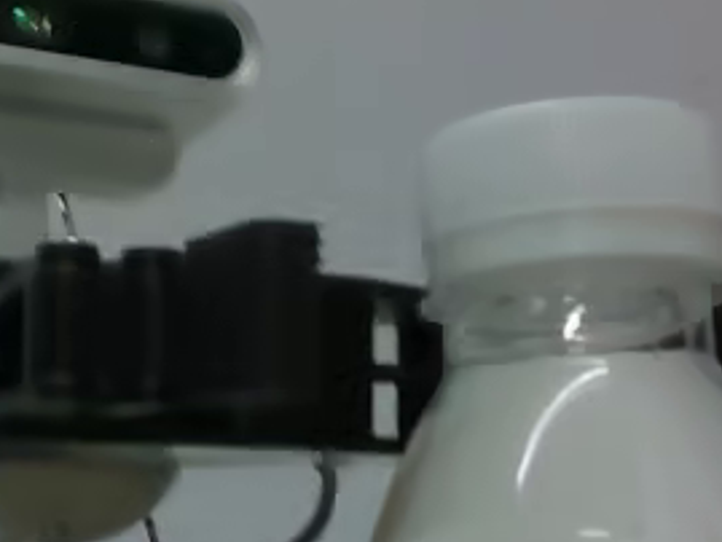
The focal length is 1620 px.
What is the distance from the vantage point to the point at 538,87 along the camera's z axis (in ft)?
2.55

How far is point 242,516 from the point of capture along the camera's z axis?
0.77 m

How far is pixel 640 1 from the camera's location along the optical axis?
2.584ft

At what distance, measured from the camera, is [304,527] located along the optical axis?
2.545 feet

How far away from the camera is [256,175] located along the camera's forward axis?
749mm

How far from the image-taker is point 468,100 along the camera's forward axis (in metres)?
0.77

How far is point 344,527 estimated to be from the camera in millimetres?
784

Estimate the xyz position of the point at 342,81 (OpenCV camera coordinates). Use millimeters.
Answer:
(-9, -87, 755)

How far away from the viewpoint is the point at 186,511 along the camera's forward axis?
76.1 centimetres

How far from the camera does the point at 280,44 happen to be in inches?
29.33
